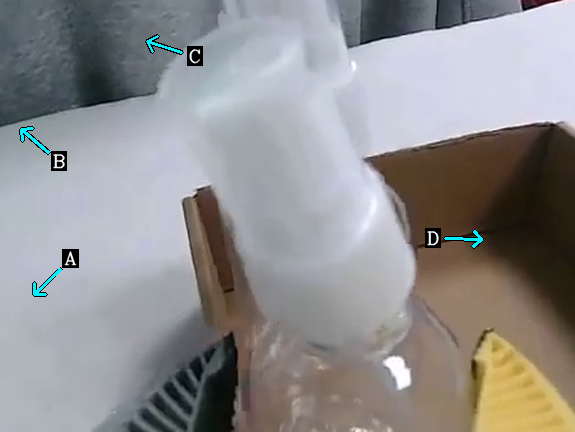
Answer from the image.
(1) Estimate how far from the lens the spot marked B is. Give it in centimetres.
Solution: The spot marked B sits about 37.6 cm away.
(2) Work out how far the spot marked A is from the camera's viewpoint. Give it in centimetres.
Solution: Its depth is about 25.3 cm.
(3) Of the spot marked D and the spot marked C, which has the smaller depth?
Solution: Looks like the spot marked D.
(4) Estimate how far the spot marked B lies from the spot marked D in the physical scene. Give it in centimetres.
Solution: I get 28.8 cm.
